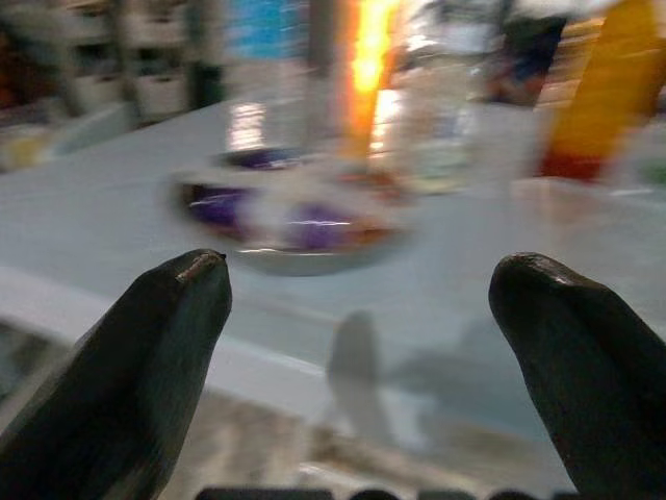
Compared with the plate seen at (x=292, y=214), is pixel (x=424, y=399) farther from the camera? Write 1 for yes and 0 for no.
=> 0
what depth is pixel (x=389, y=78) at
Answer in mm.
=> 352 millimetres
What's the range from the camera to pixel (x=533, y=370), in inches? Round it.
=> 3 inches
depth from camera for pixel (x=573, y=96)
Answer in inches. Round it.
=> 13 inches
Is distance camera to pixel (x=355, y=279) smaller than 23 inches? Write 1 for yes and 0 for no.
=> 1
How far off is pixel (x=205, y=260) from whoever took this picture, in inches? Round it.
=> 4 inches
